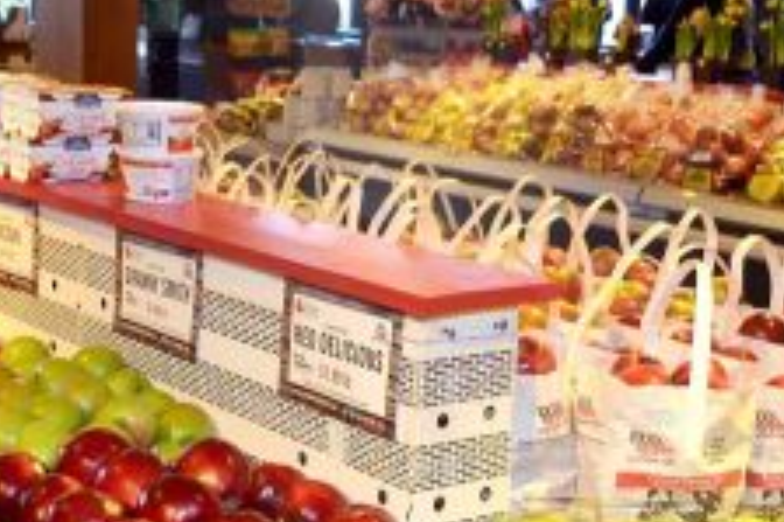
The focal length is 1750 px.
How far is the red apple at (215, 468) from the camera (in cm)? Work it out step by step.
Edge pixels: (185, 449), (248, 492)
Real size ~ 10.7 cm
Apparent size = sqrt((248 - 185)**2 + (492 - 449)**2) = 76 px
Depth = focal length * real size / apparent size = 1750 * 10.7 / 76 = 246.4 cm
